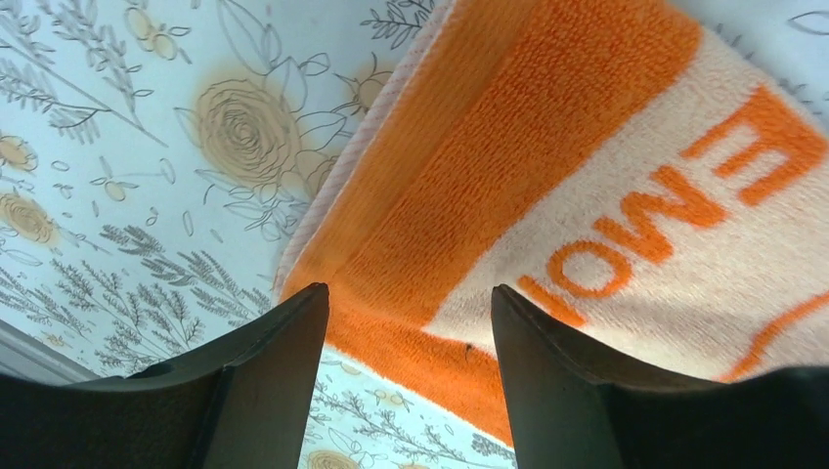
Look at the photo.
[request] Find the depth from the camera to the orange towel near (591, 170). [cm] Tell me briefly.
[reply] 13.0 centimeters.
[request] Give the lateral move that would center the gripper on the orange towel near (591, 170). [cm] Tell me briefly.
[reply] From here, 5.7 centimeters right.
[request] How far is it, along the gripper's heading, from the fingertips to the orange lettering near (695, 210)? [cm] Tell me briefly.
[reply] 0.8 centimeters in the pointing direction.
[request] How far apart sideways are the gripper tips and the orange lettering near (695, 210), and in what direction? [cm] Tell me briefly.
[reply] About 8.8 centimeters right, I think.
